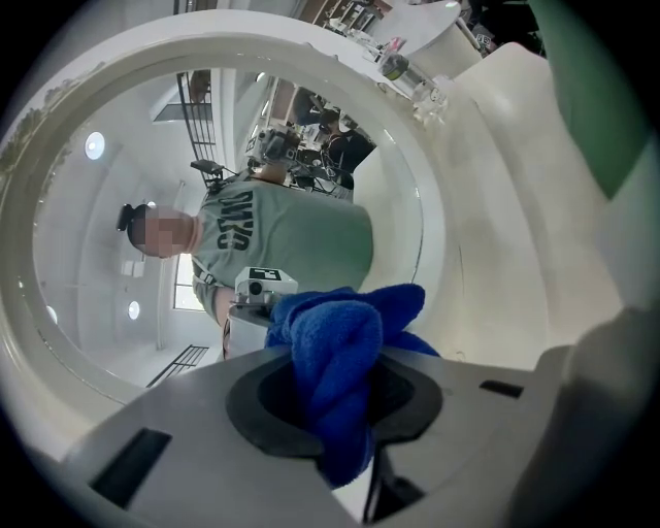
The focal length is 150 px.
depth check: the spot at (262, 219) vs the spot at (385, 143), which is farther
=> The spot at (262, 219).
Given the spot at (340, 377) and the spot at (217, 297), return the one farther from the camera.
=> The spot at (217, 297).
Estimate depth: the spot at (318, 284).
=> 55.8 cm.
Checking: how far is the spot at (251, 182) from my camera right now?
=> 54.5 cm.
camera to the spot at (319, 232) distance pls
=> 52.8 cm.
